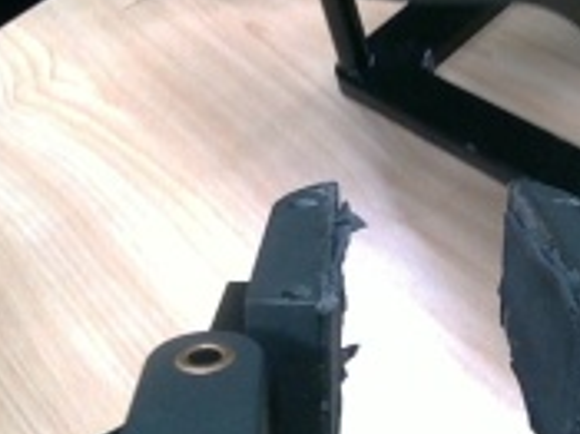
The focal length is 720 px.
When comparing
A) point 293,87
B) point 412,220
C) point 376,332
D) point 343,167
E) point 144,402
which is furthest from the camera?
point 293,87

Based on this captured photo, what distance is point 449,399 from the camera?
10.10 inches

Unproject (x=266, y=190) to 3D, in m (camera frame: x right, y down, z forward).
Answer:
(-0.010, -0.013, 0.348)

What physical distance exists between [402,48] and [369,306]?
146 mm

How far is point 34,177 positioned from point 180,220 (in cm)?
10.5

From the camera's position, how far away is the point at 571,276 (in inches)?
3.05

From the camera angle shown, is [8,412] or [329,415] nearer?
[329,415]

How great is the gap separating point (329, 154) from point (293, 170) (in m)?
0.019

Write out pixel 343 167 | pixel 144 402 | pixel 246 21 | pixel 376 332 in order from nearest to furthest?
pixel 144 402 < pixel 376 332 < pixel 343 167 < pixel 246 21

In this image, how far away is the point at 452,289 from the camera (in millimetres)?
283

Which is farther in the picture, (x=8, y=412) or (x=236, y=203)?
(x=236, y=203)

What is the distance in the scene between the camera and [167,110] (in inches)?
16.12

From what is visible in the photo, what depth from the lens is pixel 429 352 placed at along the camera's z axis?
10.62 inches

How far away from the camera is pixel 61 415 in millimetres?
307

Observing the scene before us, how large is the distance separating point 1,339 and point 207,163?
125 millimetres

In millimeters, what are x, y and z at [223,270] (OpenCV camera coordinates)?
(-28, 24, 326)

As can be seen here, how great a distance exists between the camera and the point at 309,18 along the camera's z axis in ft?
1.388

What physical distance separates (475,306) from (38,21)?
1.253ft

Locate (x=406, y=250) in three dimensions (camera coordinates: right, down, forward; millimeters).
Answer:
(50, 14, 302)

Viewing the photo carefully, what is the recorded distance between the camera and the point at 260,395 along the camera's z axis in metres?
0.068

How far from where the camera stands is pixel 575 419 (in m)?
0.077

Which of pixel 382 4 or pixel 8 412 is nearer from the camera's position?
pixel 8 412

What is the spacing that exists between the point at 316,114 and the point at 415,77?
0.180 ft
